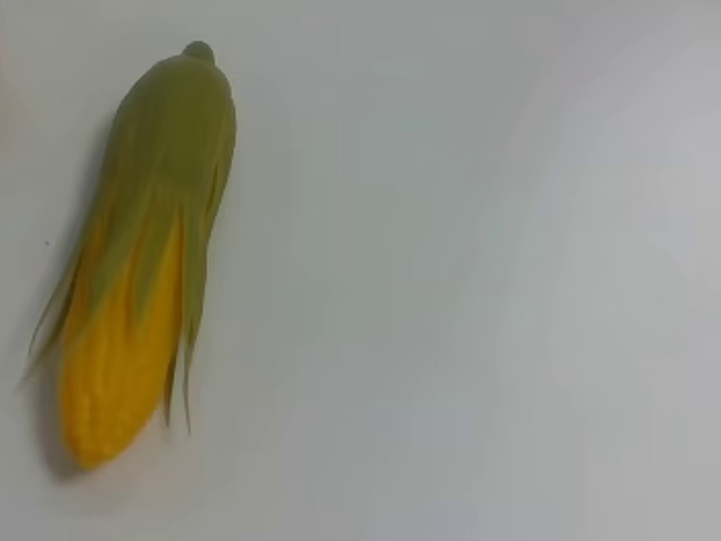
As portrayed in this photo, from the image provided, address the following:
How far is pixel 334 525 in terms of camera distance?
1.370ft

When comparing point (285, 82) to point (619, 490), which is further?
point (285, 82)

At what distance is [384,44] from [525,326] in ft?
0.549

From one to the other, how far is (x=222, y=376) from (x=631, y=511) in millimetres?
151

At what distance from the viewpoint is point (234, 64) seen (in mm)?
555

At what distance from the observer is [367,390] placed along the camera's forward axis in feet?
1.487

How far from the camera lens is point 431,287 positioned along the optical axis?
1.595 ft

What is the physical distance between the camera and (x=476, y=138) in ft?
1.774

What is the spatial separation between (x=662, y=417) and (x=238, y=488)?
0.157 m

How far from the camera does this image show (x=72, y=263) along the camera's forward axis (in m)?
0.450

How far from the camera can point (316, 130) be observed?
0.534 meters

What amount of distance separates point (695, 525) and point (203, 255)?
7.83 inches

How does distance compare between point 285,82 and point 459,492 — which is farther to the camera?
point 285,82

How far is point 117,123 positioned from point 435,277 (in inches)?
5.51

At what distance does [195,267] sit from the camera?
45.3 centimetres

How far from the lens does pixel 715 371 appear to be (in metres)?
0.474

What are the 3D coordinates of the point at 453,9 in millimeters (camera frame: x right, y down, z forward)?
(45, -125, 594)

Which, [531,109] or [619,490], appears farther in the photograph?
[531,109]

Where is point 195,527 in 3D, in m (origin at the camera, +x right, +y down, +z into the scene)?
(-0.055, 0.086, 0.412)

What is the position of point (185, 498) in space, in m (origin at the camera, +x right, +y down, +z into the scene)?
(-0.059, 0.078, 0.418)

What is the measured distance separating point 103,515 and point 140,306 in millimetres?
71
